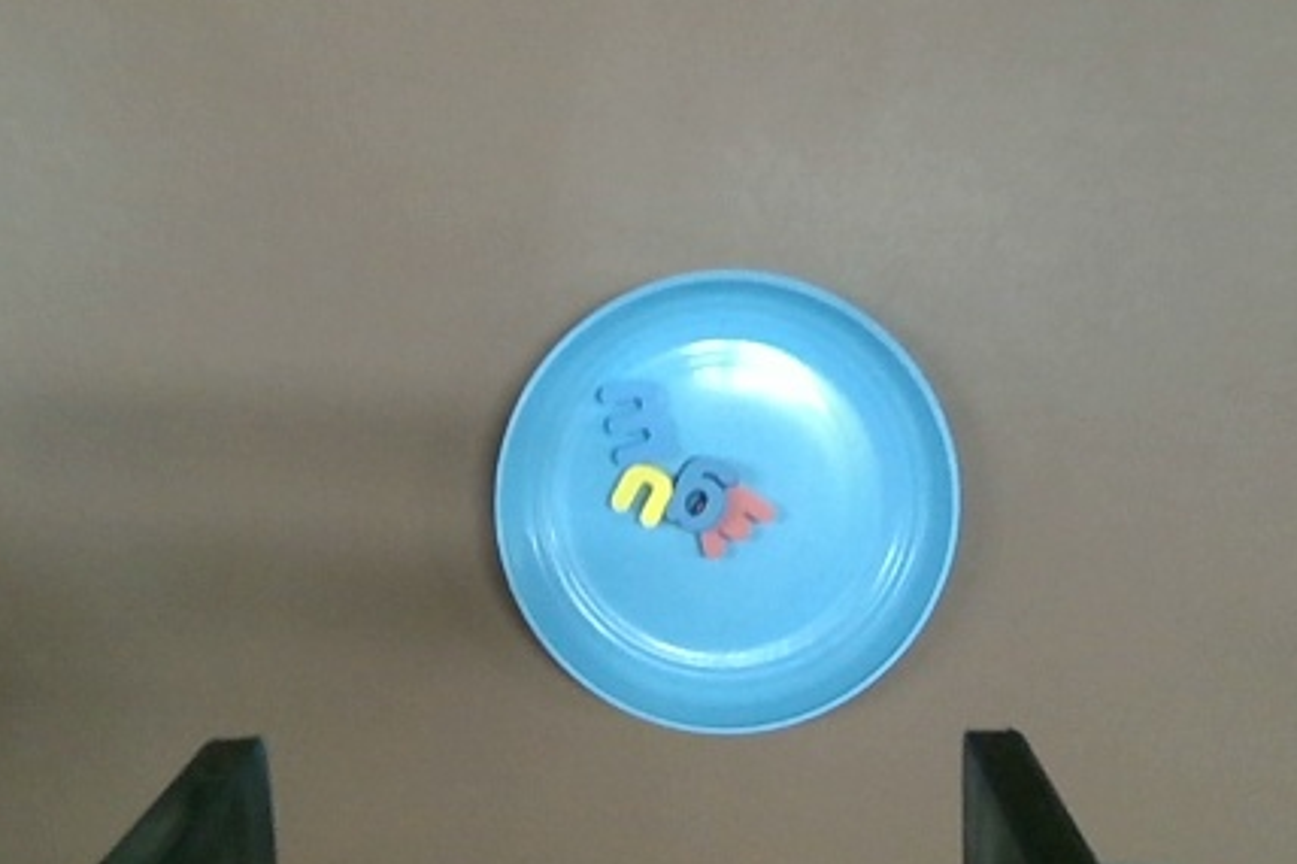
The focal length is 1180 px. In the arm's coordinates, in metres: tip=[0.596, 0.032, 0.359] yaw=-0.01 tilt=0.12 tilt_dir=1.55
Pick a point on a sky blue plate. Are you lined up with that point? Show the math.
Sky blue plate: at (728, 471)
Going straight down, the gripper lands at: (665, 464)
Gap right in the image: about 0.028 m
Gap up in the image: about -0.004 m
Image right, in the arm's axes = (cos(yaw), sin(yaw)) = (cos(-0.01), sin(-0.01)) = (1.000, -0.010)
Image up, in the arm's axes = (-sin(yaw), cos(yaw)) = (0.010, 1.000)
Move = gap right * image right + gap up * image up = 0.028 * (1.000, -0.010) + (-0.004) * (0.010, 1.000) = (0.028, -0.004) m
New position = tip + move = (0.596, 0.032) + (0.028, -0.004) = (0.624, 0.028) m
Length of the move = sqrt(0.028^2 + (-0.004)^2) = 0.028 m
Lined up (within 0.02 m)? 0.028 >= 0.02, so no
